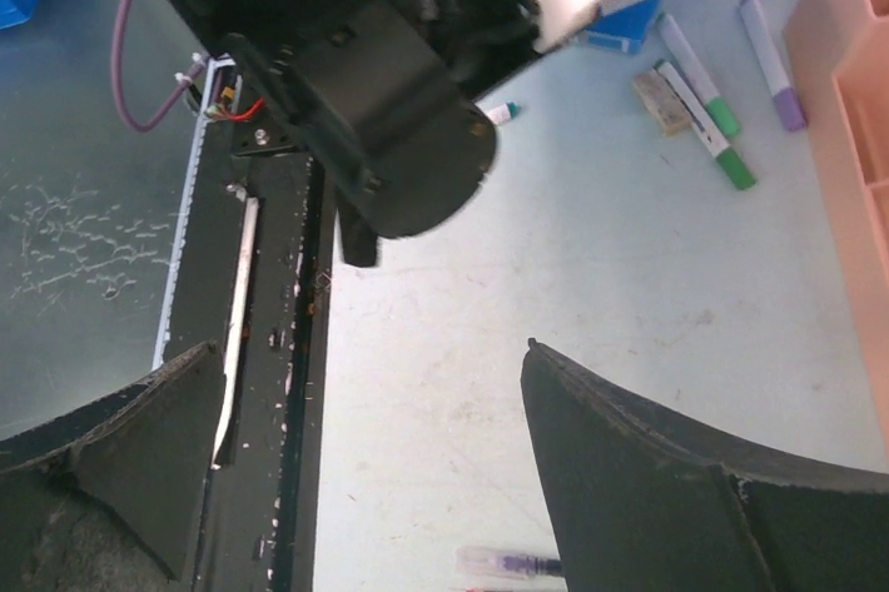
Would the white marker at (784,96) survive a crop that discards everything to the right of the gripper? no
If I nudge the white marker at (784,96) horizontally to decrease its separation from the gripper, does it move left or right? left
